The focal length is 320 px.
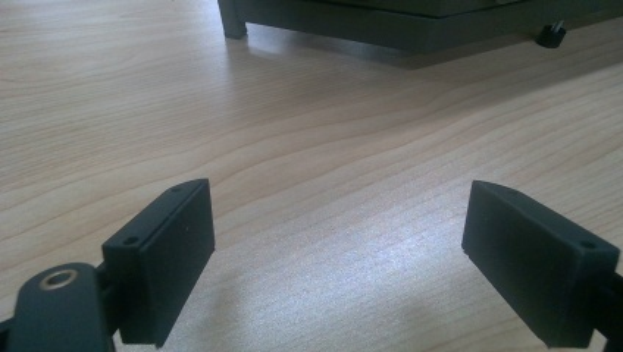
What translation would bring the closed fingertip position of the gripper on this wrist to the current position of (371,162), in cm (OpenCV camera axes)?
(1.2, -1.3, 0.3)

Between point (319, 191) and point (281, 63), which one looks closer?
point (319, 191)

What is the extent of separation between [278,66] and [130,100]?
0.07 m

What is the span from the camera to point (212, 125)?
0.419ft

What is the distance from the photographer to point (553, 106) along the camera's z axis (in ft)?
0.46

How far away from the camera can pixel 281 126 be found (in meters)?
0.13

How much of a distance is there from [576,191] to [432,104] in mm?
61

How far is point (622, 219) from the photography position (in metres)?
0.10

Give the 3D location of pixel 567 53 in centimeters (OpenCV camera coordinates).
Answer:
(14.0, -6.7, 17.3)

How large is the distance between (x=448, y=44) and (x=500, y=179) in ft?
0.22

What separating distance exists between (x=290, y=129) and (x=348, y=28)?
2.27 inches

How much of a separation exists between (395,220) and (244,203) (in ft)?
0.16

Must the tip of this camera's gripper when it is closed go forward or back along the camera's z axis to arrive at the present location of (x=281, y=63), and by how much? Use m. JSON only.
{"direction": "forward", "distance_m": 0.045}

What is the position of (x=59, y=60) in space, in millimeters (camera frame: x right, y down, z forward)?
(-125, -58, 157)

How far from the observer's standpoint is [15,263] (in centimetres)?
8.8

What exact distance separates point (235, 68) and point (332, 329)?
0.415 ft

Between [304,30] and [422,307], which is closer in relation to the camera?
[422,307]

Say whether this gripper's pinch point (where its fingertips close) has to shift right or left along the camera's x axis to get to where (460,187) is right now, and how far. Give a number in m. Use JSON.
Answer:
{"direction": "right", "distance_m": 0.042}

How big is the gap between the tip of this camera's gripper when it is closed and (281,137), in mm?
33

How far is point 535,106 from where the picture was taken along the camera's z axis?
14.1 cm

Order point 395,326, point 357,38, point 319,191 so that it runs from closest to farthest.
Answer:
point 395,326, point 319,191, point 357,38

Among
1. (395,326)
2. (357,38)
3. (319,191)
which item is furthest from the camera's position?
(357,38)

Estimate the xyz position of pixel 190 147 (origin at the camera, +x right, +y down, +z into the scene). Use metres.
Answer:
(-0.045, -0.011, 0.119)

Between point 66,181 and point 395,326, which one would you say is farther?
point 66,181

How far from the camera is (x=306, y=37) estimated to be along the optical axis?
0.18m

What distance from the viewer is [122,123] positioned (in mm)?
127

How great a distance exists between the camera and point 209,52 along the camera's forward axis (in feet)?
0.54
